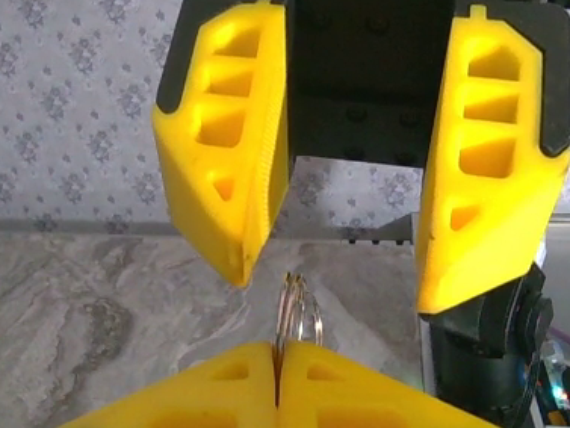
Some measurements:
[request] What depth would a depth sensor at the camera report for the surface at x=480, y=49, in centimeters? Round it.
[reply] 13 cm
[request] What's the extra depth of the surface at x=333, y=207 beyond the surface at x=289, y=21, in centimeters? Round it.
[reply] 66 cm
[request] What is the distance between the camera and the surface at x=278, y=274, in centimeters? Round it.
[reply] 68 cm
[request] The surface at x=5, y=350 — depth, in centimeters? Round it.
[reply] 60 cm
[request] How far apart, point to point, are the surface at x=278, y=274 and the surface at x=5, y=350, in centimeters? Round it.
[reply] 30 cm
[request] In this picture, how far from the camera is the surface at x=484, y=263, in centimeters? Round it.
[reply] 11 cm
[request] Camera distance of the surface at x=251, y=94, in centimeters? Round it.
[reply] 13 cm
